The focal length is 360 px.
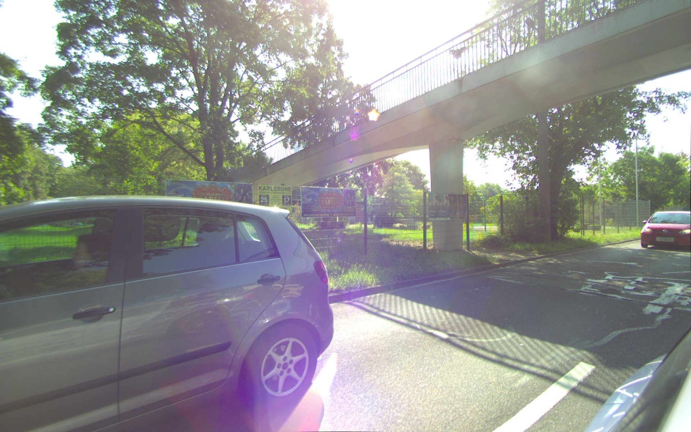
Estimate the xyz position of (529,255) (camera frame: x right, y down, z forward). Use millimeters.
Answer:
(5939, 1320, 11263)

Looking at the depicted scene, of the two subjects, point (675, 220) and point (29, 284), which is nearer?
point (29, 284)

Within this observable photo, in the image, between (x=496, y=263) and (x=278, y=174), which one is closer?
(x=496, y=263)

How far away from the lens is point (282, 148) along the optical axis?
60.6 feet

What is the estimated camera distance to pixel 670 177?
3684 centimetres

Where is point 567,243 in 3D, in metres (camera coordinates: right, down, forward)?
(8.47, 1.14, 13.36)

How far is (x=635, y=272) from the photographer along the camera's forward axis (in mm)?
8497

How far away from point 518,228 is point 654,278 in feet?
22.1

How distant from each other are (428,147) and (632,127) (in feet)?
30.0

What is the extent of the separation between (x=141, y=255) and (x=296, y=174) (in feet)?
56.9

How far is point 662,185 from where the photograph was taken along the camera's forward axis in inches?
1372

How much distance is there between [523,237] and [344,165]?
875 centimetres

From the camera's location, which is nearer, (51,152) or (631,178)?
(51,152)

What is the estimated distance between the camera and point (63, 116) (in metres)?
15.2

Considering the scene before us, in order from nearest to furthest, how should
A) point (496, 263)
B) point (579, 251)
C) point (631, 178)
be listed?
point (496, 263)
point (579, 251)
point (631, 178)

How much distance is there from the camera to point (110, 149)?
1305cm

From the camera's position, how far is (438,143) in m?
12.9

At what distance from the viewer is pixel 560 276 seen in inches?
316

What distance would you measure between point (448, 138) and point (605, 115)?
23.4ft

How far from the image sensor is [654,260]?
33.6 ft

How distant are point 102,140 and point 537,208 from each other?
19.8 m

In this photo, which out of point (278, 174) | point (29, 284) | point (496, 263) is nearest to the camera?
point (29, 284)

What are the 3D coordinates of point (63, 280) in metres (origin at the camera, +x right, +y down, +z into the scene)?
(-2.37, 0.56, 3.05)
